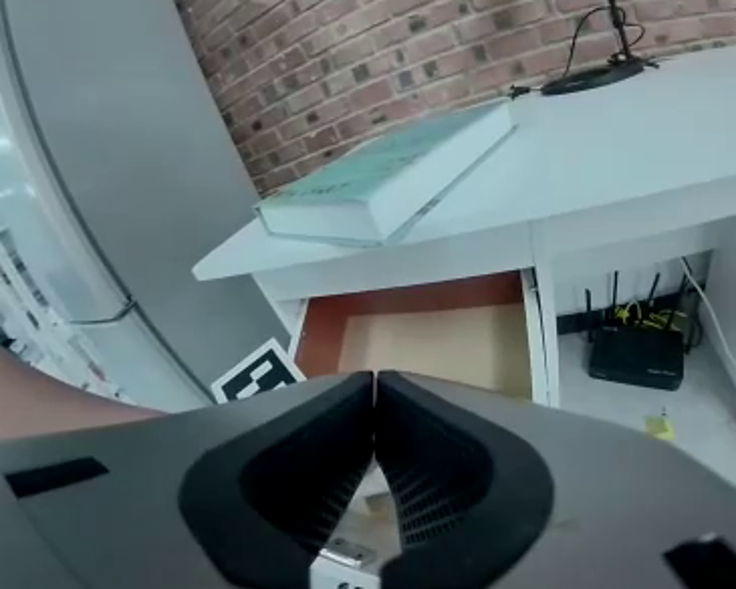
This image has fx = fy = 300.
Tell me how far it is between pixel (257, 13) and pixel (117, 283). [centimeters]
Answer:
72.9 cm
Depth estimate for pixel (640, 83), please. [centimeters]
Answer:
26.4 cm
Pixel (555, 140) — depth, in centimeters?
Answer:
21.5 cm
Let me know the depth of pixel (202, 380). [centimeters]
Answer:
65.0 cm
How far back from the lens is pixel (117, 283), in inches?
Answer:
19.6 in
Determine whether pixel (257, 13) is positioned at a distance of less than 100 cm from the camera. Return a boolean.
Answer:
true
